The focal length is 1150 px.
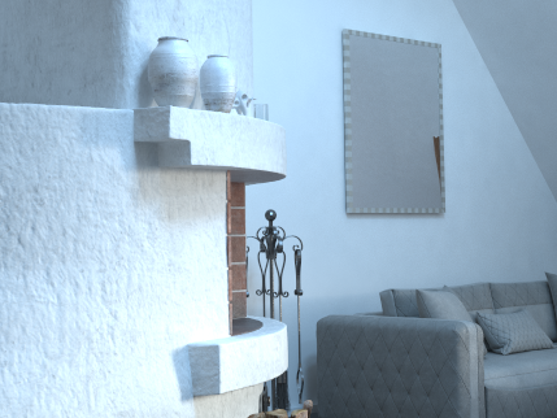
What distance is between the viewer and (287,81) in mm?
7058

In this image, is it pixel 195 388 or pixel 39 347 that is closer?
pixel 39 347

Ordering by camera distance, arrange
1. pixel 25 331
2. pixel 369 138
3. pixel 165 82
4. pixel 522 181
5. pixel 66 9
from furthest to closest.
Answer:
pixel 522 181 → pixel 369 138 → pixel 66 9 → pixel 165 82 → pixel 25 331

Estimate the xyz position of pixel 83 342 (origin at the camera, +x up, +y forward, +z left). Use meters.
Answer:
(-0.49, 4.33, 0.72)

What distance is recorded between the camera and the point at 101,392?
433 centimetres

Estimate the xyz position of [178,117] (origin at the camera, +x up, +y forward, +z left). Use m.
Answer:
(0.36, 4.49, 0.39)

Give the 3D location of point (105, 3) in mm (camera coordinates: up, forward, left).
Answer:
(832, 4641, 696)

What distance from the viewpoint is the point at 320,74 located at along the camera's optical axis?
725cm

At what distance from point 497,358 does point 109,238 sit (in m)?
3.10

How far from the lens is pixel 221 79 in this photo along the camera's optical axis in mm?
4718

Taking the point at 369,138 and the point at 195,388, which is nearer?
the point at 195,388

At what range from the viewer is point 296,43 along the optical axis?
23.4ft

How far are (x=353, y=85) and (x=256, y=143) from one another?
8.45 feet

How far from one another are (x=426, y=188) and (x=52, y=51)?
11.8 ft

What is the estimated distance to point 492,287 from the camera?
742 cm

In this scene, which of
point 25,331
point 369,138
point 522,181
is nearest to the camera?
point 25,331

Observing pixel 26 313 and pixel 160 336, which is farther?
pixel 160 336

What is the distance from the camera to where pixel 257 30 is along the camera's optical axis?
690 cm

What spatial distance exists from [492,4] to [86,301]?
15.1 feet

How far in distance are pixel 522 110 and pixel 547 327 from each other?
5.79 feet

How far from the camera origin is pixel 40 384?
164 inches

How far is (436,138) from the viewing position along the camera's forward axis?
26.1ft

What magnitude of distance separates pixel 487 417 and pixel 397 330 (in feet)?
2.19
